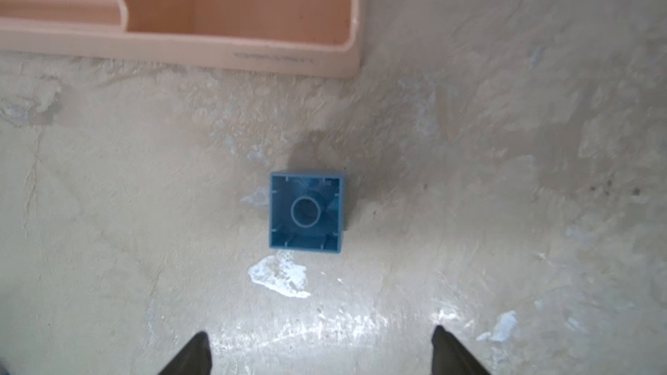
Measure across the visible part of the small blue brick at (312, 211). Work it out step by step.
Actual size ~ 3.3 cm
Edge pixels: (270, 210), (342, 213)
Apparent size = sqrt((342 - 270)**2 + (213 - 210)**2) = 72 px
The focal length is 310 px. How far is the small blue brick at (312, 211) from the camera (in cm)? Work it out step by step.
Depth = focal length * actual size / apparent size = 310 * 3.3 / 72 = 14.2 cm
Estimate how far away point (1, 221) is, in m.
0.185
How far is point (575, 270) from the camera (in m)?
0.144
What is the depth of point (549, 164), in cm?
14.1
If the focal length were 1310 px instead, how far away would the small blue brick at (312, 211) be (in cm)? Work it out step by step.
Depth = focal length * actual size / apparent size = 1310 * 3.3 / 72 = 60.0 cm
